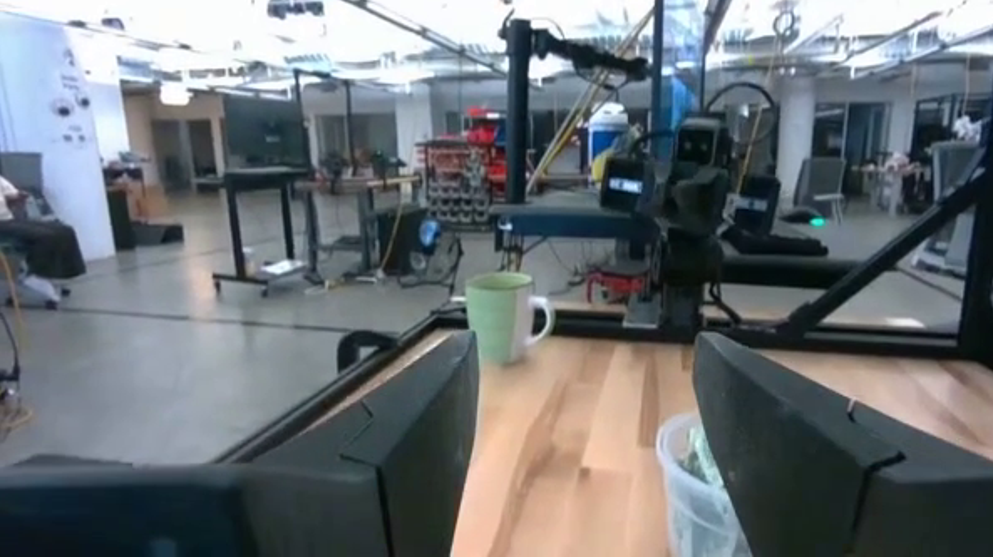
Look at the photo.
Operator: Tell me the distance from the camera to the container near (704,524).
a. 31 centimetres
b. 59 centimetres
Robot: a
Operator: Right or left: which way to slide the gripper toward the container near (704,524)?
a. right
b. left
Robot: a
Operator: Operator here: in the gripper camera, should I jog up or down to aim at the container near (704,524)?
a. down
b. up
Robot: a
